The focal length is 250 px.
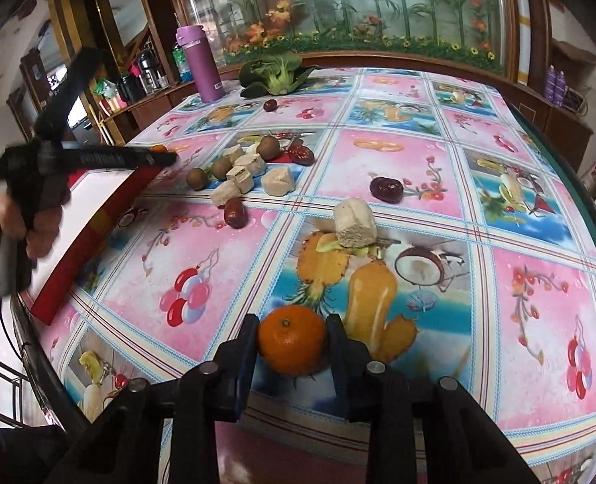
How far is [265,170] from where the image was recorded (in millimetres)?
238

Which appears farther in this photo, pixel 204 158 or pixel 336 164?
pixel 204 158

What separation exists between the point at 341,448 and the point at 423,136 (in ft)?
1.001

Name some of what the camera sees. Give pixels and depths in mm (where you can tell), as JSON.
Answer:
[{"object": "tablecloth", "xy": [415, 177], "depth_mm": 199}, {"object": "red-edged box", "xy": [94, 213]}]

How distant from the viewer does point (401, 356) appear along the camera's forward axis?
10.8cm

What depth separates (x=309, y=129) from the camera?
28.5 cm

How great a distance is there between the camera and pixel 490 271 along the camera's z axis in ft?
0.420

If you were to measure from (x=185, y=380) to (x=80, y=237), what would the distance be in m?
0.241

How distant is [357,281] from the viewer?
0.142 meters

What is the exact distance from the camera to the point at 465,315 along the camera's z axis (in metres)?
0.114

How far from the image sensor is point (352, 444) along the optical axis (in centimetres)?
8.2

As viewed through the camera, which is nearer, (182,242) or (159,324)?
(159,324)

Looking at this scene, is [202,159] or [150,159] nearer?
[150,159]

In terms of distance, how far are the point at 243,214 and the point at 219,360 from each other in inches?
4.95

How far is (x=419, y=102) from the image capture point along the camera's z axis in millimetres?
335

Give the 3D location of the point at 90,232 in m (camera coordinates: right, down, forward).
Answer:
(-0.230, -0.014, 0.203)

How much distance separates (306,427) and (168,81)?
1.913 m

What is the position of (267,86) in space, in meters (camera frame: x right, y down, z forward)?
(-0.057, -0.305, 0.414)
